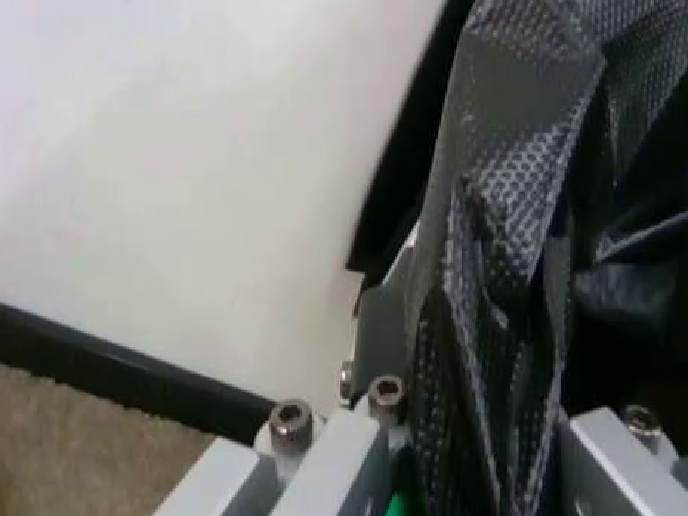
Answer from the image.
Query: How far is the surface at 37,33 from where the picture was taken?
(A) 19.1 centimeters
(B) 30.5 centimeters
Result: B
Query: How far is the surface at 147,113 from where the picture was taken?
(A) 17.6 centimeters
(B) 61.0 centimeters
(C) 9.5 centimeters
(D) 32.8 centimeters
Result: D
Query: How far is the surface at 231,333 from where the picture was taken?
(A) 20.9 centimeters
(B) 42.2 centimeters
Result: B
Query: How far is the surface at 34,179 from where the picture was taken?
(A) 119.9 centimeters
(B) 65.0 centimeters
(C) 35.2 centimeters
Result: C
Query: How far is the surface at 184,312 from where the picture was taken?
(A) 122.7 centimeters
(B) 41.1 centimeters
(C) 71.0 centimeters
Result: B
